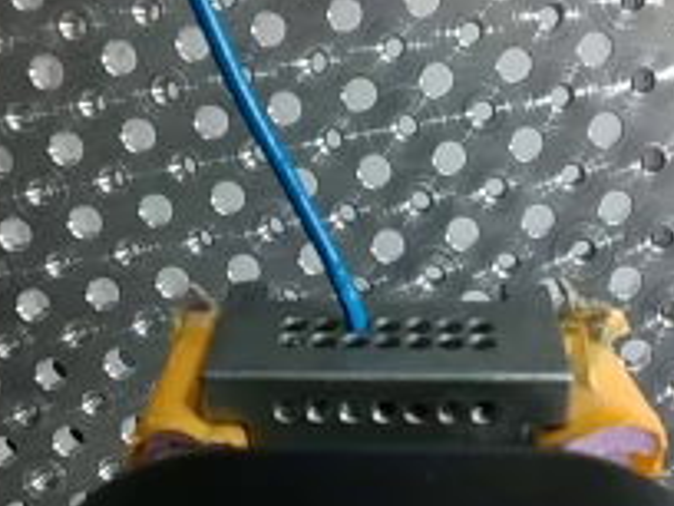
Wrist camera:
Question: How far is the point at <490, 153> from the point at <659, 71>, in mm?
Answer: ~52 mm

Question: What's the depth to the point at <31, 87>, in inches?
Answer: ~11.2 in

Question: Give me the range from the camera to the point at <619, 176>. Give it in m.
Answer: ~0.282 m

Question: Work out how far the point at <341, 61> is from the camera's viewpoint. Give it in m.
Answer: ~0.289 m

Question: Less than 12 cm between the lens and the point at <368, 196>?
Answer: no

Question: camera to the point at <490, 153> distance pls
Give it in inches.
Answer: ~11.3 in

